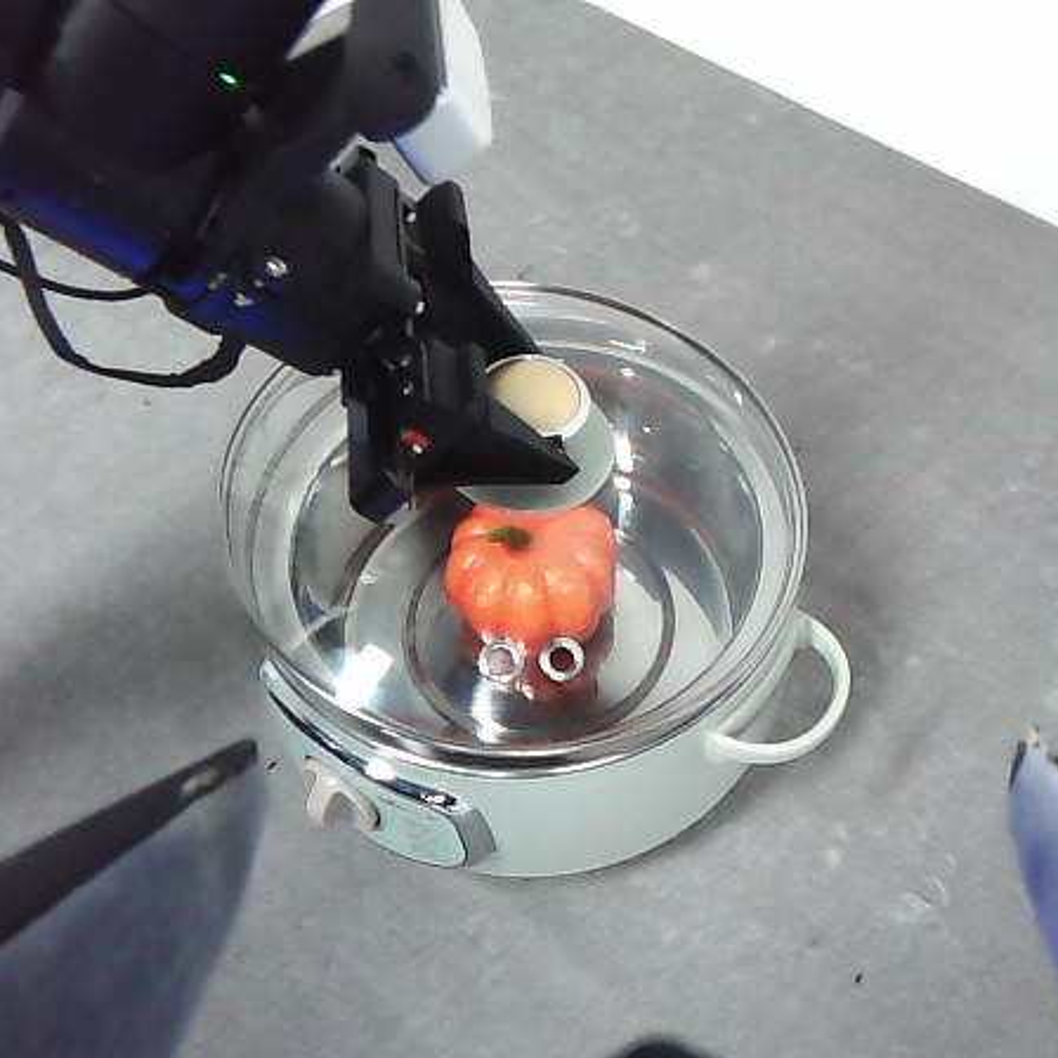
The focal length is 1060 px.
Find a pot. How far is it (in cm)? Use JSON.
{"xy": [459, 761], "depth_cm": 39.8}
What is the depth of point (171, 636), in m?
0.574
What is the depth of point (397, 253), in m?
0.358
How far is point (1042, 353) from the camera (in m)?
0.696
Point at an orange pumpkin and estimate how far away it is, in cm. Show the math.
Position in the image: (525, 577)
Opposite edges: (445, 578), (612, 578)
Span in the image = 612 − 445 = 167 px
Actual span ≈ 7.6 cm
Distance = focal length × actual span ÷ span in the image = 1060 × 7.6 ÷ 167 = 48.2 cm
